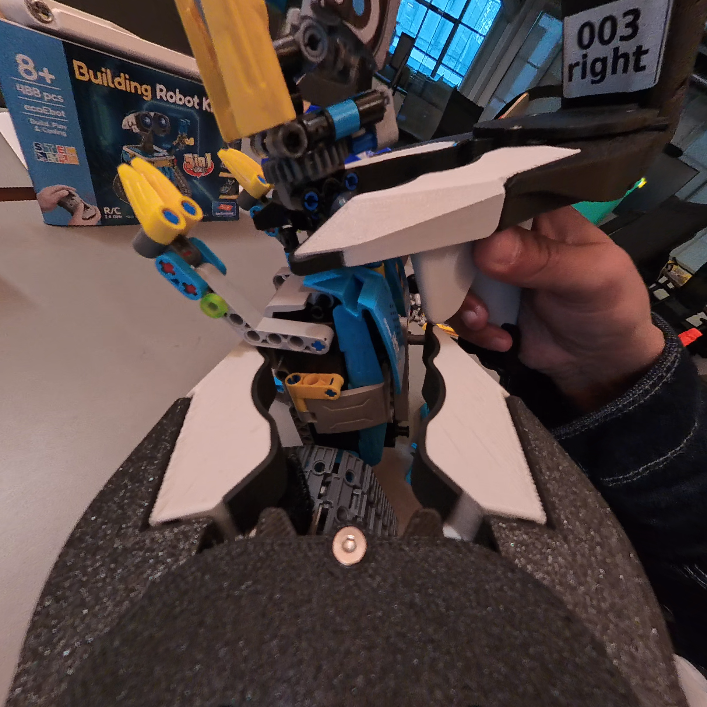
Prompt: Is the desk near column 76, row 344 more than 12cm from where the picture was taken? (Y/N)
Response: Y.

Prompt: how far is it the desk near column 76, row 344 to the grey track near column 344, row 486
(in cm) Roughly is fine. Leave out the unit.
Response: 21

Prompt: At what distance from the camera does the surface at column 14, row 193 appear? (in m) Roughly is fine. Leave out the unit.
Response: 0.26

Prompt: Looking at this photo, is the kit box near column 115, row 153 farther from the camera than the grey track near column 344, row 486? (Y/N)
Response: Y.

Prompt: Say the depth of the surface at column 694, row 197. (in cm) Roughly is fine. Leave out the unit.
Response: 465

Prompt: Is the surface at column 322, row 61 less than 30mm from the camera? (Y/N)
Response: N.

